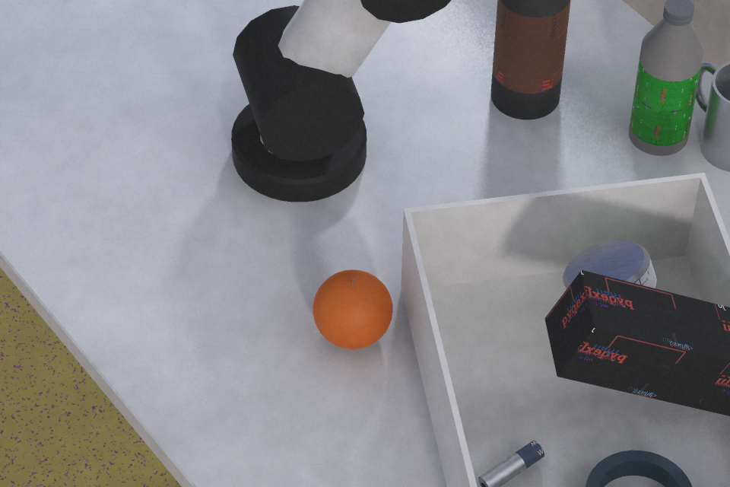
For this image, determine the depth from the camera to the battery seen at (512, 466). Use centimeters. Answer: 187
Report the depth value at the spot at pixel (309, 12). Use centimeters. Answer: 200
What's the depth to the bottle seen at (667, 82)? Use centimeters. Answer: 208
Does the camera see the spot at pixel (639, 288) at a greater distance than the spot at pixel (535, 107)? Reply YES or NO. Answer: NO
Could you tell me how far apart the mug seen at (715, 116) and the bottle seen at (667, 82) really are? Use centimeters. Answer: 7
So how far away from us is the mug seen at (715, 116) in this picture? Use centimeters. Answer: 211
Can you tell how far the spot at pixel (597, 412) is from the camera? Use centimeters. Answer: 193
